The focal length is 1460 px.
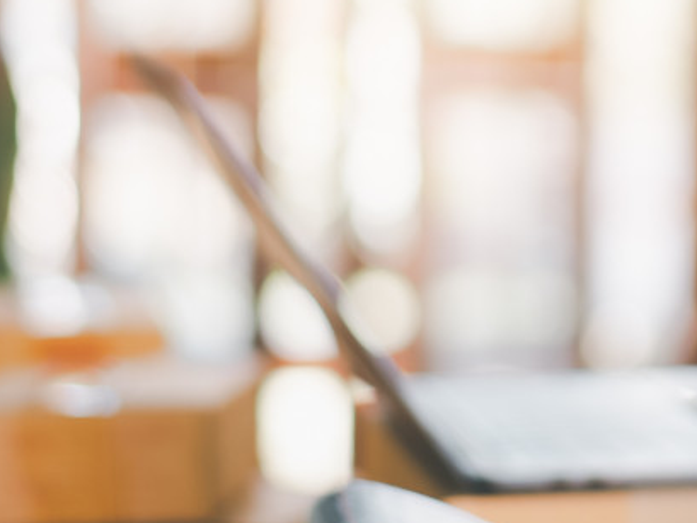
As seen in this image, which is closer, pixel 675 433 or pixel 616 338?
pixel 675 433

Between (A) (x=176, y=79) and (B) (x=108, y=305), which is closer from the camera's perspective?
(A) (x=176, y=79)

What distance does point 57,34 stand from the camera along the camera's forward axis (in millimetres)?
2194

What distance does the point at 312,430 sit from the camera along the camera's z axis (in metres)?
2.25

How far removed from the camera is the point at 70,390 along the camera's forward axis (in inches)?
52.4

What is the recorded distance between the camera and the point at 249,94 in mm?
2221

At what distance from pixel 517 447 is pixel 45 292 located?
3.64 feet

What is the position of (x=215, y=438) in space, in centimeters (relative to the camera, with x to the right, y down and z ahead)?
(-10, 15, 125)

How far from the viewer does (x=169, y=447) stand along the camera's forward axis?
1.25 metres

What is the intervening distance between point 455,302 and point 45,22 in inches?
28.5

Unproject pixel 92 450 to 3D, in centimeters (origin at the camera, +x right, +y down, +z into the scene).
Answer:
(-20, 15, 125)

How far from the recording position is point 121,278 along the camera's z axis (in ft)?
7.32

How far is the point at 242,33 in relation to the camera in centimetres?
224

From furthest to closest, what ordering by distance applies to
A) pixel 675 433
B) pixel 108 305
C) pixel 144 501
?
pixel 108 305 > pixel 144 501 > pixel 675 433

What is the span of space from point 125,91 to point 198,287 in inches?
11.9

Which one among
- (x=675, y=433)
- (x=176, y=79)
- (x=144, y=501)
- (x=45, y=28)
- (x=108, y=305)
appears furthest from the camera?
(x=45, y=28)

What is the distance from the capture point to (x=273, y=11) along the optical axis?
2.21 meters

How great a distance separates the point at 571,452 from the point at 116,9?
166 cm

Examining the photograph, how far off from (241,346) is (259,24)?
48cm

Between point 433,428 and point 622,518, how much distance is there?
11 centimetres

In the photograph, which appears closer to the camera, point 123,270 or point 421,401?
point 421,401

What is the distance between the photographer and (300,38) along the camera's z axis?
2.22 metres

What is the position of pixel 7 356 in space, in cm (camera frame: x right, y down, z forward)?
(-32, 9, 153)
